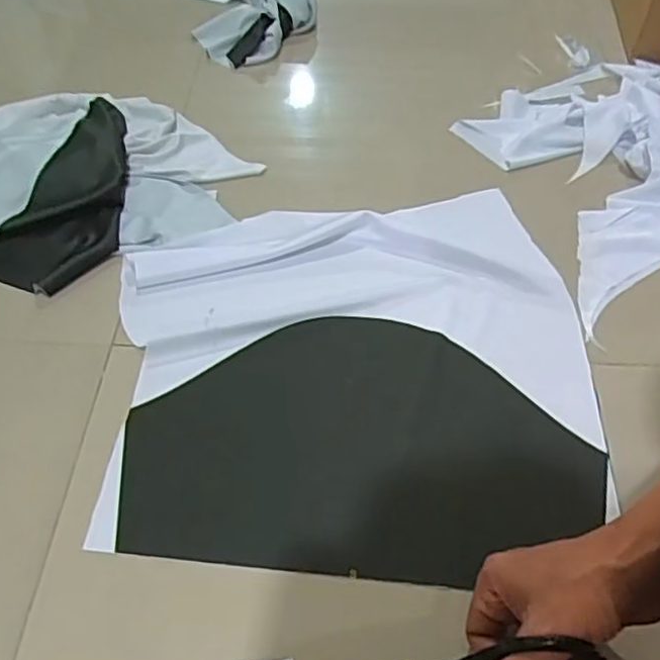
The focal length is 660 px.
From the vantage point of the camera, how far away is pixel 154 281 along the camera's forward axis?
655 millimetres

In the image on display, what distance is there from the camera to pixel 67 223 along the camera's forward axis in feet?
2.250

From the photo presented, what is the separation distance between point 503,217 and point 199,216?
13.17 inches

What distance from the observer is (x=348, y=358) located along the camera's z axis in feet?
2.044

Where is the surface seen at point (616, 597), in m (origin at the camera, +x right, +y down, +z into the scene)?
(0.164, 0.153, 0.385)

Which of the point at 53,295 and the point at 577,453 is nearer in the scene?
the point at 577,453

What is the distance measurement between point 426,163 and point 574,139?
29.3 centimetres

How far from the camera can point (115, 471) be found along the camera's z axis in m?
0.540

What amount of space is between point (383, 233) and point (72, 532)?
41.2 centimetres

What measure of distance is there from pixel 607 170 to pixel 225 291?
0.493 metres

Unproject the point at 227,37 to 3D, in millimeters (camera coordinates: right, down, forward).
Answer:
(-145, -415, 933)

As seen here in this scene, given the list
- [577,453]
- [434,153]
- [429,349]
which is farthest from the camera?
[434,153]

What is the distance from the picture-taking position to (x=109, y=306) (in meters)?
0.642

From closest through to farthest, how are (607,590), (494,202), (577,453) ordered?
(607,590) → (577,453) → (494,202)

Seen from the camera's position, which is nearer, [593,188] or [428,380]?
[428,380]

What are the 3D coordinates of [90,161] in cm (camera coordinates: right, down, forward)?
(-24.8, -17.5, 68.0)

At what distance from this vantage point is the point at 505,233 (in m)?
0.717

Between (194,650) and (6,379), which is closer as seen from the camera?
(194,650)

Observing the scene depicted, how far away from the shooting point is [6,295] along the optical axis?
64.1 cm

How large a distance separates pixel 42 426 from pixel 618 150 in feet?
2.341

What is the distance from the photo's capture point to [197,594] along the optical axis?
1.565ft

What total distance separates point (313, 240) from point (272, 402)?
195 mm

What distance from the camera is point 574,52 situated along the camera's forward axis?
0.966 m
